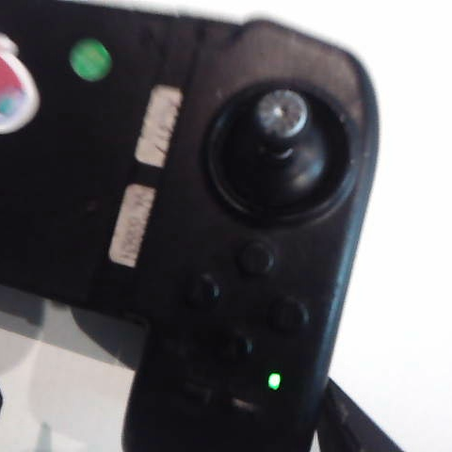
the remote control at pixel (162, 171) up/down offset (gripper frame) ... up: 3.9cm
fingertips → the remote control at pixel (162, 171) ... 5.0cm
